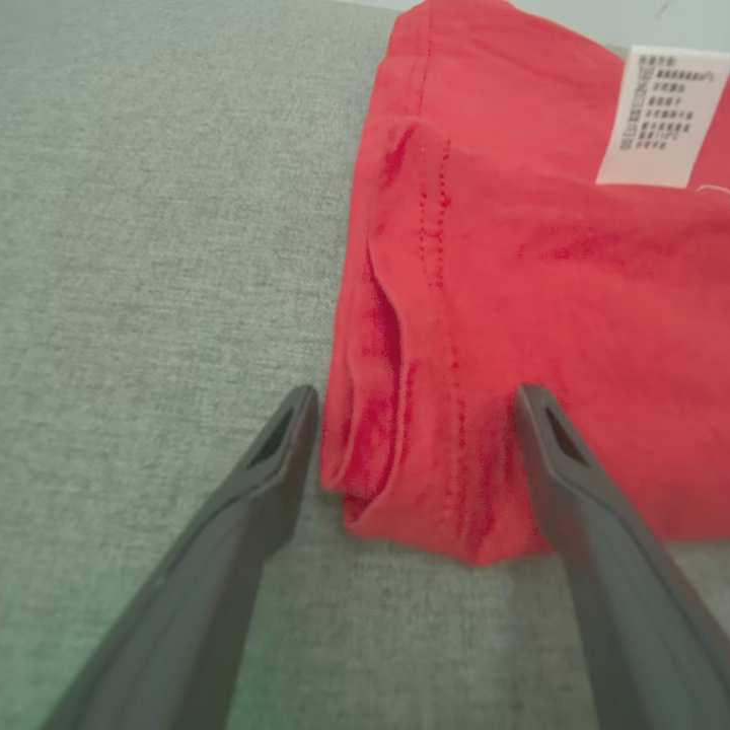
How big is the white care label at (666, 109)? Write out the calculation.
True span ≈ 3.5 cm
Edge pixels: (648, 184), (682, 49)
Apparent span = sqrt((682 - 648)^2 + (184 - 49)^2) = 139 px
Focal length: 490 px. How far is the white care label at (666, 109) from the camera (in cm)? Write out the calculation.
Distance from the camera = focal length * true span / apparent span = 490 * 3.5 / 139 = 12.3 cm
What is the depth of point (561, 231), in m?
0.130
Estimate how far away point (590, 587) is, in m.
0.070
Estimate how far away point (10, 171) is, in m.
0.132
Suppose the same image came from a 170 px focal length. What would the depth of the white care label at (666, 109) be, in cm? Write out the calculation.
Distance from the camera = focal length * true span / apparent span = 170 * 3.5 / 139 = 4.3 cm
